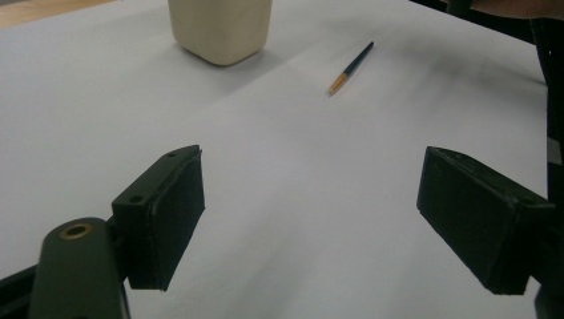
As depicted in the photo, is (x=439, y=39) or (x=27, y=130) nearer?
(x=27, y=130)

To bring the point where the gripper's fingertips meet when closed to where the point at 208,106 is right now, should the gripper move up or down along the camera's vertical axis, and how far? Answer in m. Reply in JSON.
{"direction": "up", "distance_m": 0.048}

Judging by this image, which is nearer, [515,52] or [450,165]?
[450,165]

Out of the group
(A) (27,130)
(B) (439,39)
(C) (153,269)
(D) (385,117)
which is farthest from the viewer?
(B) (439,39)

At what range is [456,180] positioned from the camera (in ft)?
0.277

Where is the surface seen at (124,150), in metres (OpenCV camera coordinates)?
(-0.114, -0.006, 0.208)

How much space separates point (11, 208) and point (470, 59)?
0.502 metres

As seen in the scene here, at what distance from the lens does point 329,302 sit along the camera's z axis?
0.161 meters

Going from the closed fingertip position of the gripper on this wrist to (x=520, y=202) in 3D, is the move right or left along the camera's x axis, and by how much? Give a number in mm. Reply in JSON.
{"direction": "right", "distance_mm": 46}

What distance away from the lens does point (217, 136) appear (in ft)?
0.763

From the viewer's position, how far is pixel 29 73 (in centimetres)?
24.6

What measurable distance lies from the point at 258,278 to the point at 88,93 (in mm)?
209

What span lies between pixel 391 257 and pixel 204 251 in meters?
0.118

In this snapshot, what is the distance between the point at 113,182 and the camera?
18.9 centimetres

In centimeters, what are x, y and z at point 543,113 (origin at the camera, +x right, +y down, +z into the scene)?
(30.1, -5.3, 33.0)

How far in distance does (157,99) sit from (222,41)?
8.1 cm

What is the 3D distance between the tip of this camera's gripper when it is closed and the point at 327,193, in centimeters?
10.5

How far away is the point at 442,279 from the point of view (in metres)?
0.181

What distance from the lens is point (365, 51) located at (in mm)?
359

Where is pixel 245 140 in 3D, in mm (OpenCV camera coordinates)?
(-30, -16, 234)

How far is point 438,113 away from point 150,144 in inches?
10.92

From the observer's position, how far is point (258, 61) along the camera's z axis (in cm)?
31.3

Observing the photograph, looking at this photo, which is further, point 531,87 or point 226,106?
point 531,87

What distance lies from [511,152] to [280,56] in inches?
10.03

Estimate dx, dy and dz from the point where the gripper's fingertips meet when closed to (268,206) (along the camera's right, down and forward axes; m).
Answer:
(-0.019, 0.030, 0.084)

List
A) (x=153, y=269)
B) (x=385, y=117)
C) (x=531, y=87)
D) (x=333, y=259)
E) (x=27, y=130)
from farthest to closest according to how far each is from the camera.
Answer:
1. (x=531, y=87)
2. (x=385, y=117)
3. (x=27, y=130)
4. (x=333, y=259)
5. (x=153, y=269)

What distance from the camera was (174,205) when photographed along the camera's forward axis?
0.255 feet
